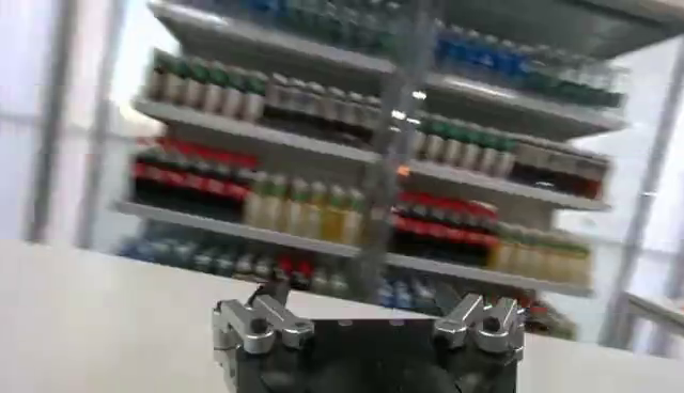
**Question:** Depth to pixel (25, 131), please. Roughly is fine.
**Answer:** Approximately 1.77 metres

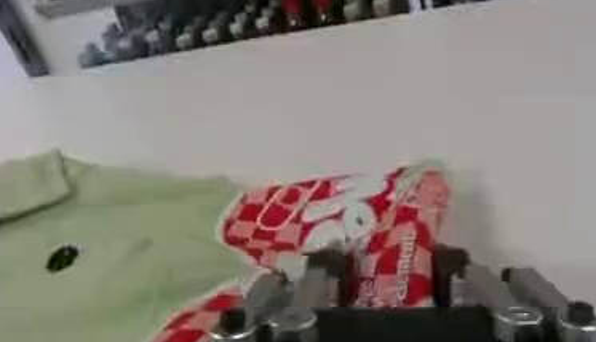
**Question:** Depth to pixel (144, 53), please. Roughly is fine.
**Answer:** Approximately 1.39 metres

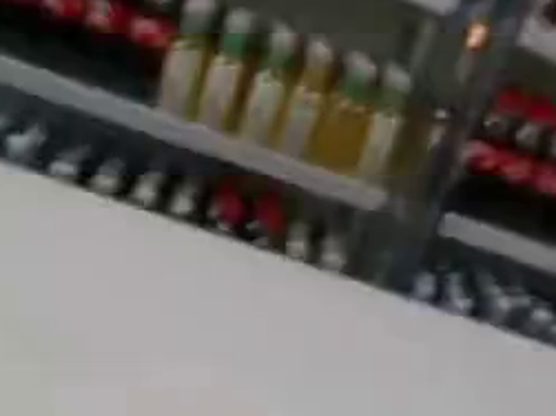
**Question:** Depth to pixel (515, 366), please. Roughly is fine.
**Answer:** Approximately 0.55 metres

